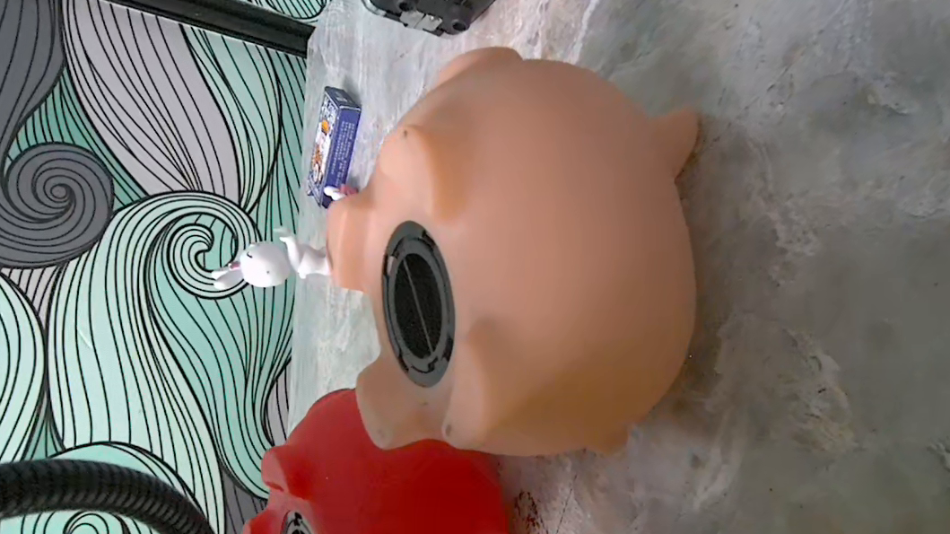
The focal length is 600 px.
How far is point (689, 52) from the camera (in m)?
0.216
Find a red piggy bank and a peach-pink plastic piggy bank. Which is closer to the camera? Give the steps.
Red piggy bank: pixel (387, 527), depth ≈ 23.7 cm
Peach-pink plastic piggy bank: pixel (512, 235), depth ≈ 14.6 cm
Comparison: 14.6 < 23.7
Closer: peach-pink plastic piggy bank
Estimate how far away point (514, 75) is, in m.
0.161
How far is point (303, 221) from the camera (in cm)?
70.4
